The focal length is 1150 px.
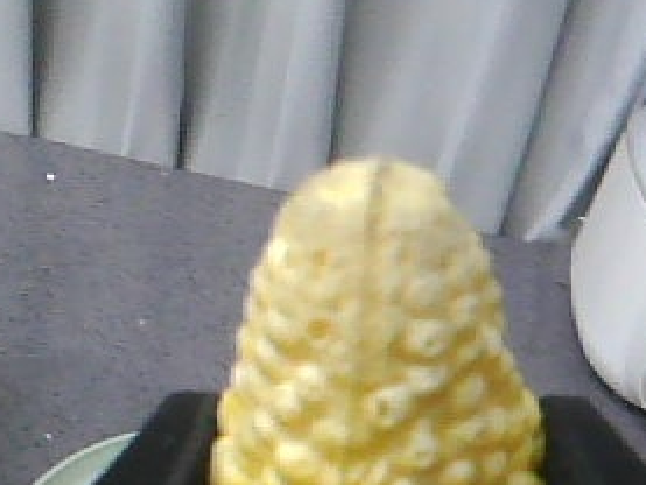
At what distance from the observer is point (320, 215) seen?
0.104 metres

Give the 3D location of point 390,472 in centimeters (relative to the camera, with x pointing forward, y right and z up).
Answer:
(9.9, 0.6, -1.9)

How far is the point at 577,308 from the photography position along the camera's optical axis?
0.847 meters

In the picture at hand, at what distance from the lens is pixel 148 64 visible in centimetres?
90.1

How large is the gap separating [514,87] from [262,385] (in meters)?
0.793

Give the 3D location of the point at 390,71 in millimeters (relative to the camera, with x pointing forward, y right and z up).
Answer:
(895, 52, 134)

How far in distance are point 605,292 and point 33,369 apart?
1.282 ft

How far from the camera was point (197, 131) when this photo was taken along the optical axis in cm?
95.2

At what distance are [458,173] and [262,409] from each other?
829mm

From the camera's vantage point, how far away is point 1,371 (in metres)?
0.773

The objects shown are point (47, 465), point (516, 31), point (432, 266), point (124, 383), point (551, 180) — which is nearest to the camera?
point (432, 266)

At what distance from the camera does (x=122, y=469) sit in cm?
10.2

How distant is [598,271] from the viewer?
81.7 centimetres

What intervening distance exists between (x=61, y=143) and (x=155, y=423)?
895mm

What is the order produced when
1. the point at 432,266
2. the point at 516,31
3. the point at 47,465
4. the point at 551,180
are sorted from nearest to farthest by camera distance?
the point at 432,266 → the point at 47,465 → the point at 516,31 → the point at 551,180

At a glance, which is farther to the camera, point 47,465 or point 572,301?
point 572,301

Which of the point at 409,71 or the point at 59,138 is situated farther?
the point at 59,138

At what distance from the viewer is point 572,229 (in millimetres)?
936

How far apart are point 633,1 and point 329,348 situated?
770 mm

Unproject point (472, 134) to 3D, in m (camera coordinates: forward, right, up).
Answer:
(0.900, 0.117, 0.085)

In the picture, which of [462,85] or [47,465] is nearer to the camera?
[47,465]

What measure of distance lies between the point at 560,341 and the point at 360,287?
793 millimetres

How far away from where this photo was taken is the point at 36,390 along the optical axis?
2.509 ft
